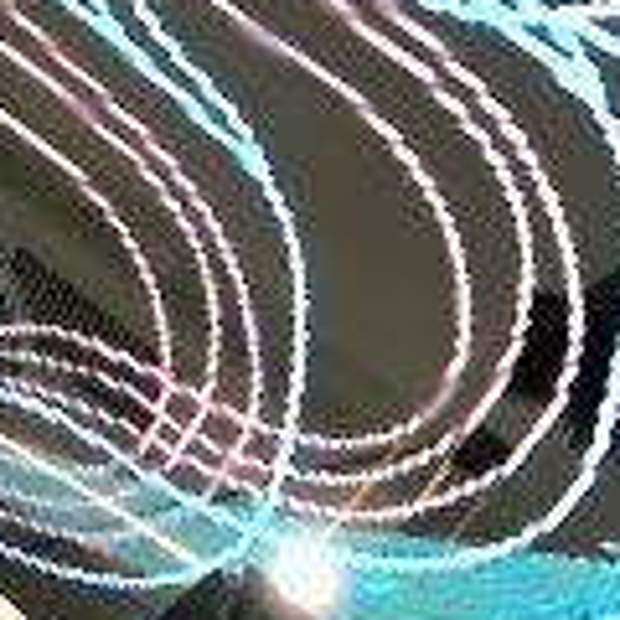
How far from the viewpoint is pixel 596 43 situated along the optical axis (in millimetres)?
250

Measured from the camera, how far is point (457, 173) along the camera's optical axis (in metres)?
0.265

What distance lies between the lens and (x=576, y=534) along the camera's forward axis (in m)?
0.268

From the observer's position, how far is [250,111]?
0.920 ft

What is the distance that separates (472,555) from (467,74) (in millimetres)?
108

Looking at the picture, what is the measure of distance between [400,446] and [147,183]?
0.292 feet

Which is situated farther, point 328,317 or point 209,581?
point 328,317

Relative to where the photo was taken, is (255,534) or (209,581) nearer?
(209,581)

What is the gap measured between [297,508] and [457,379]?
5.3cm

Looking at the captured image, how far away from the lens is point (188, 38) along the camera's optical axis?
0.283 metres

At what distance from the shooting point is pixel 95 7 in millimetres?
290

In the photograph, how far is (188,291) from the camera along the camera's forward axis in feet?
0.965

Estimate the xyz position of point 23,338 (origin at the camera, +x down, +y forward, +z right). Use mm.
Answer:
(7, 314, -77)

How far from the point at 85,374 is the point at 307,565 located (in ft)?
0.252

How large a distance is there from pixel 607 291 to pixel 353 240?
5.7cm

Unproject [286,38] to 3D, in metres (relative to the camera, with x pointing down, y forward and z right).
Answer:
(-0.061, 0.274, -0.006)

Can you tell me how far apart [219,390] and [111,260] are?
0.142 ft

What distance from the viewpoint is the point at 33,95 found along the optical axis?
30.0 centimetres

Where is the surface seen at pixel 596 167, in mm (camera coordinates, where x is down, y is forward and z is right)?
(-29, 254, 58)

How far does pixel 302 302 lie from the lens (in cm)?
28.3
